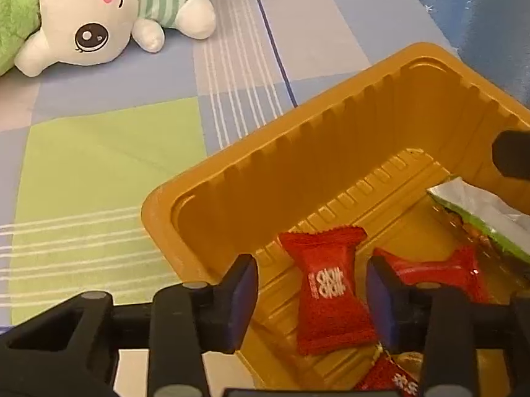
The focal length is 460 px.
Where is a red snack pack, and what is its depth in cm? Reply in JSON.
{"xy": [334, 321], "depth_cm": 22.3}
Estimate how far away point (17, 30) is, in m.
0.326
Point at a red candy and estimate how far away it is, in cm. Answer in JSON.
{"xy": [386, 373], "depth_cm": 21.0}
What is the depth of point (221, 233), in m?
0.241
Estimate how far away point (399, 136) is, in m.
0.311
